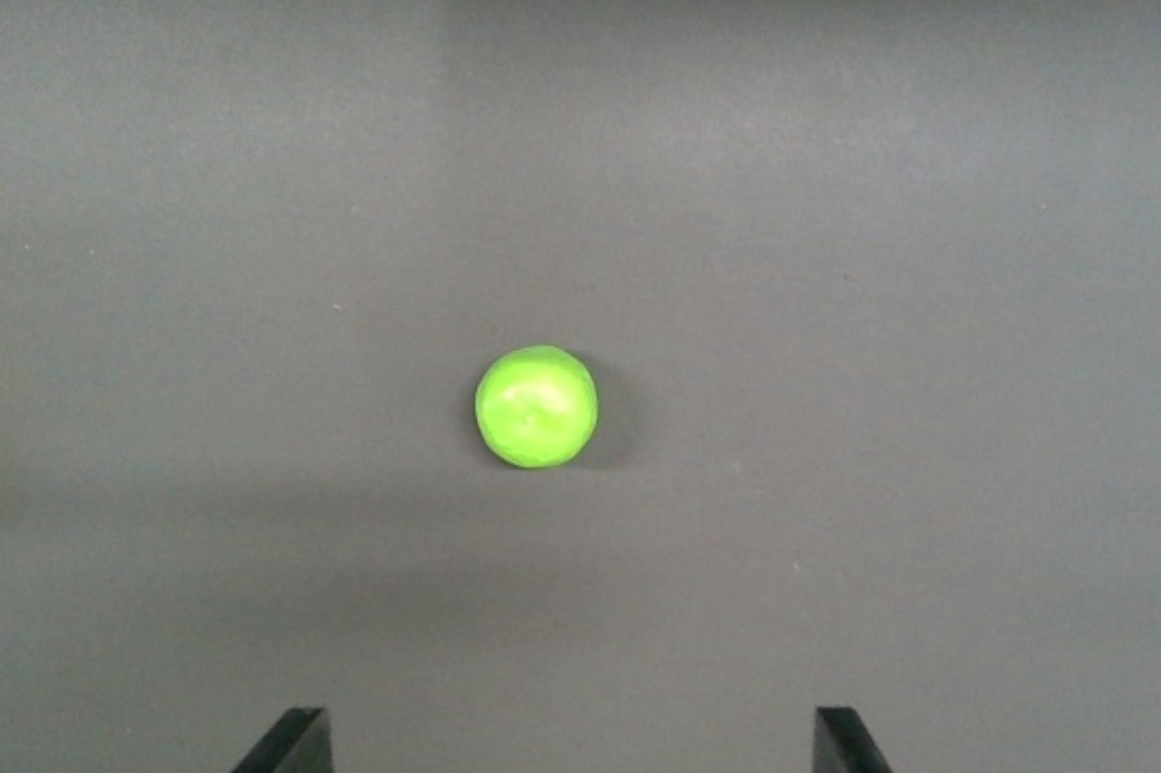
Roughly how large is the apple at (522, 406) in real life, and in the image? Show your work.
Real size ≈ 7.8 cm
Edges: (474, 406), (599, 406)
Size in pixels = 599 - 474 = 125 px
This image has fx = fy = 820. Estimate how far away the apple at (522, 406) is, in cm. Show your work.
Distance from the camera = focal length * real size / size in pixels = 820 * 7.8 / 125 = 51.2 cm
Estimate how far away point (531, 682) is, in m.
0.615
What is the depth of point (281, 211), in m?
0.538
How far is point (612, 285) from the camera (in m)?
0.548
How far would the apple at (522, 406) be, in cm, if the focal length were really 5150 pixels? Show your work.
Distance from the camera = focal length * real size / size in pixels = 5150 * 7.8 / 125 = 321.4 cm
